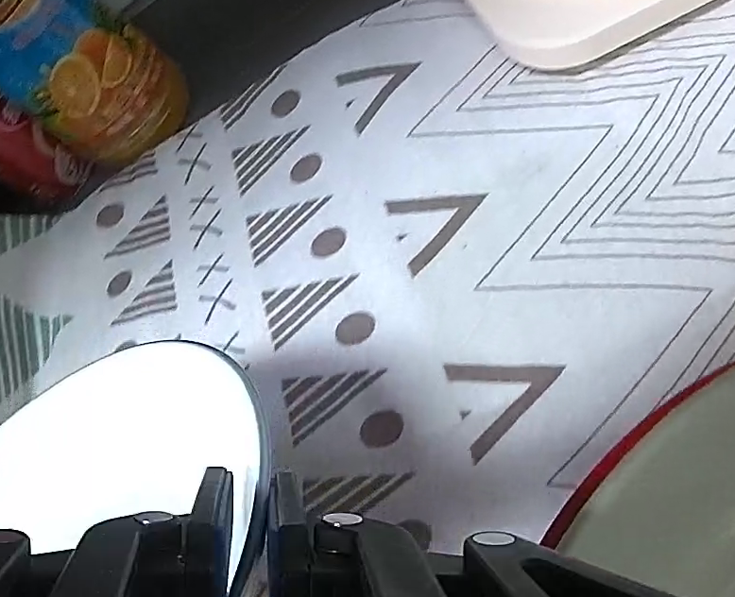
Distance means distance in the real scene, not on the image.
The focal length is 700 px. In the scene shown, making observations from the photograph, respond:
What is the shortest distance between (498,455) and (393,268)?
0.296ft

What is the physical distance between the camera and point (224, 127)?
36.6cm

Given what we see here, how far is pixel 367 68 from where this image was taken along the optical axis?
334 millimetres

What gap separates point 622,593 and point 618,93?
241 millimetres

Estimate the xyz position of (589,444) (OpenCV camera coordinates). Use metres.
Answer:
(0.076, 0.047, 0.225)

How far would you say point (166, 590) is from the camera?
0.308ft

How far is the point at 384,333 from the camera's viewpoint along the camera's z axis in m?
0.278

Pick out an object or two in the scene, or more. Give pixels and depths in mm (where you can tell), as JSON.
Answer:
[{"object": "mat", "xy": [559, 223], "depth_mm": 262}, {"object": "white blue-rimmed plate", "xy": [127, 440]}]

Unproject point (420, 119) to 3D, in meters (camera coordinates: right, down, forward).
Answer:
(0.025, -0.080, 0.309)

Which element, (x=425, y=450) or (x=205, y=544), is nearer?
(x=205, y=544)

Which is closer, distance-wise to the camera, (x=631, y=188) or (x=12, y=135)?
(x=631, y=188)

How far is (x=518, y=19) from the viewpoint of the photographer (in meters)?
0.283

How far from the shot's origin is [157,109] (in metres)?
0.374

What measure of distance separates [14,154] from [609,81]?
1.079 feet

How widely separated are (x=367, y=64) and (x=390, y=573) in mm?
292

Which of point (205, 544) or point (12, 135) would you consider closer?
point (205, 544)

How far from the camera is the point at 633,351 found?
0.231 m

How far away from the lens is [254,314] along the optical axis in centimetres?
31.0
